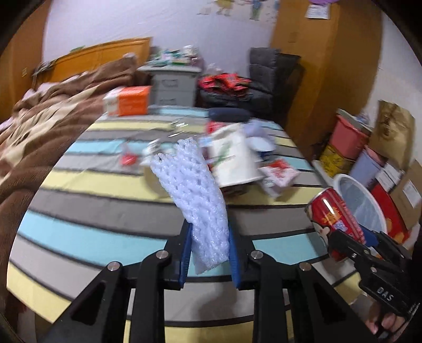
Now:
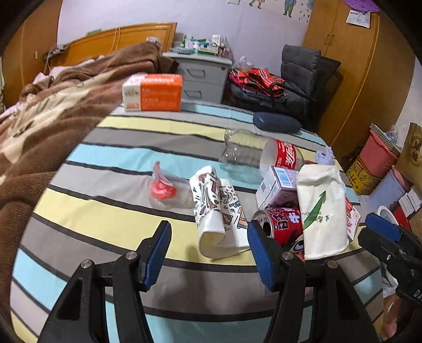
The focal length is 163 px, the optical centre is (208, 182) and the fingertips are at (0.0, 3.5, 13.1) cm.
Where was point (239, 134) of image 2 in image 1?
[192, 125]
